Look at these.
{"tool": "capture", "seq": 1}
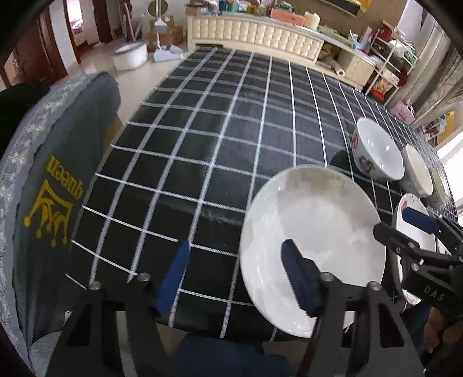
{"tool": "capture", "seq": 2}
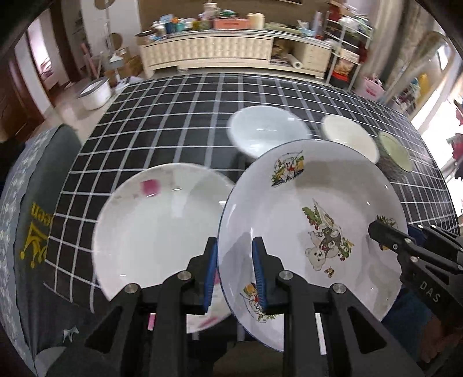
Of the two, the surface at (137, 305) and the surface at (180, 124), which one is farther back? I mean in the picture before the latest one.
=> The surface at (180, 124).
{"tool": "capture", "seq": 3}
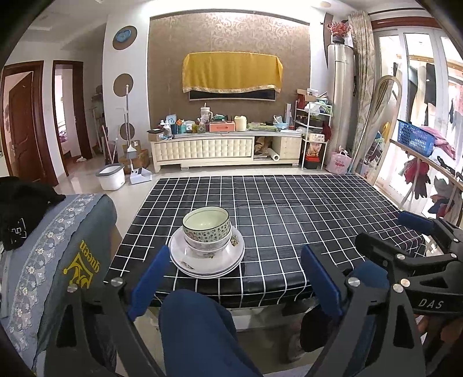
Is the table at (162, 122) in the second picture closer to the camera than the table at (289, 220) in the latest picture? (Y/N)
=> Y.
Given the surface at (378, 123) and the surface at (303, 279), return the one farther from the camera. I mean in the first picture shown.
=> The surface at (378, 123).
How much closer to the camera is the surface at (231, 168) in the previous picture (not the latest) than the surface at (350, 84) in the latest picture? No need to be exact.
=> 1.28 m.
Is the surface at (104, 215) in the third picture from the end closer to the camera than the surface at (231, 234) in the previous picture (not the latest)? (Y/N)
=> N.
